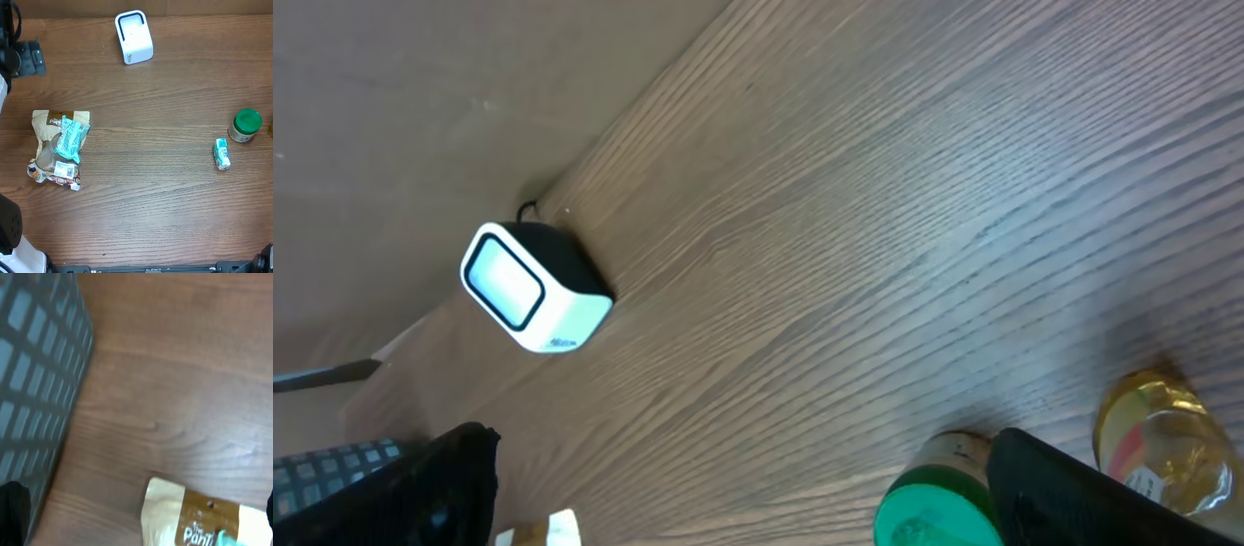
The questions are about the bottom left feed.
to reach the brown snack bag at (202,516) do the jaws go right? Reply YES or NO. YES
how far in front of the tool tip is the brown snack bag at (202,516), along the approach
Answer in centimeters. 13.0 cm forward.
